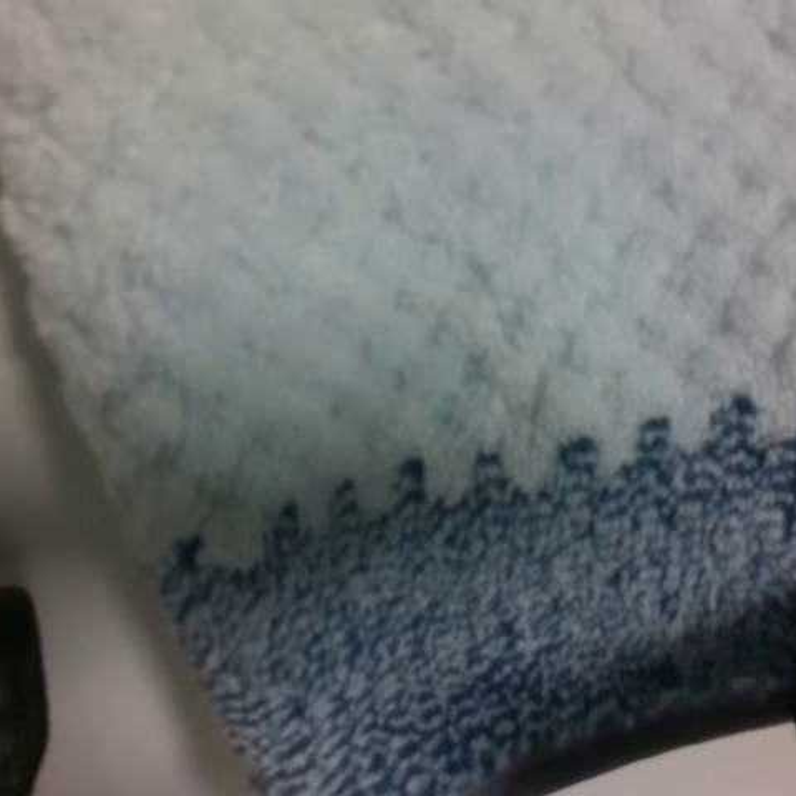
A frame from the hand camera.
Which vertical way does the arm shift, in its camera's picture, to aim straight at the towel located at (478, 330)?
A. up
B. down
A
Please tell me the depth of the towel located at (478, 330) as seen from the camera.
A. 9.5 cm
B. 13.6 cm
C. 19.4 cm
A
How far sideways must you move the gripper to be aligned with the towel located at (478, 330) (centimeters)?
Right: 0.6 cm
